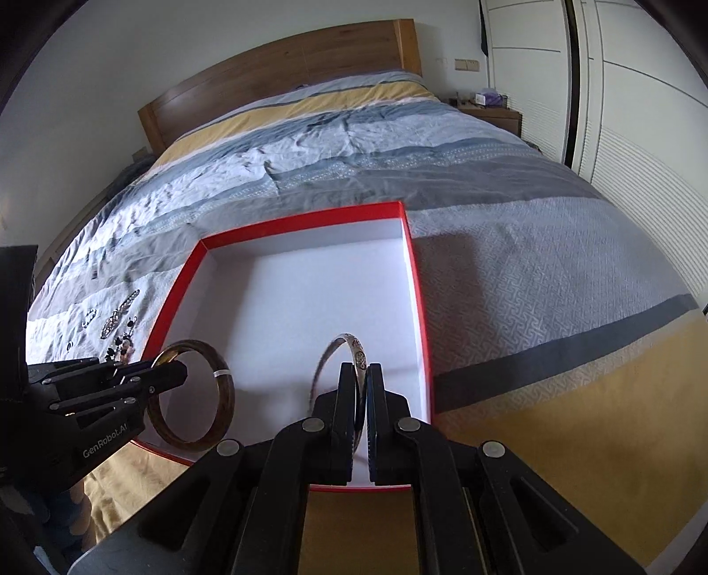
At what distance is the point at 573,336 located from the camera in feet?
0.48

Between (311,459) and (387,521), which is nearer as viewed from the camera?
(311,459)

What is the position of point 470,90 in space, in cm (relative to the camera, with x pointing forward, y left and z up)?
(128.2, -72.0, 138.8)

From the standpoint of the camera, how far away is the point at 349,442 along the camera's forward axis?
0.229 ft

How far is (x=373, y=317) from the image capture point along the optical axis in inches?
7.60

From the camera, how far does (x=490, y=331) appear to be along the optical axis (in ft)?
0.54

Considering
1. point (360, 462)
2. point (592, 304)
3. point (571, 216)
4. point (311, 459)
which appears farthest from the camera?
point (571, 216)

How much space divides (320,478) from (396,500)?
8.1 cm

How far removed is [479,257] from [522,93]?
5.118ft

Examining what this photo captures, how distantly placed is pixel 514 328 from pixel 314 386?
138 millimetres

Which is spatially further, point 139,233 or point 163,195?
point 163,195

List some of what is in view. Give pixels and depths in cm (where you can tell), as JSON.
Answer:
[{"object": "thin silver bangle", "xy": [356, 350]}, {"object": "brown bangle", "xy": [221, 394]}, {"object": "red box", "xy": [301, 219], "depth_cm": 22.6}]

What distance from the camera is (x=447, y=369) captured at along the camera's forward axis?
156mm

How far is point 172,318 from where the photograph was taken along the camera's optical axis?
20.0cm

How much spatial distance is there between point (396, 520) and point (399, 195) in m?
0.30

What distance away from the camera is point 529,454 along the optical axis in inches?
4.33

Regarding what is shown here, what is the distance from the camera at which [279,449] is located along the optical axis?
0.06 meters

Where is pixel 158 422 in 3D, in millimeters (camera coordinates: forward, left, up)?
(123, 125, -75)
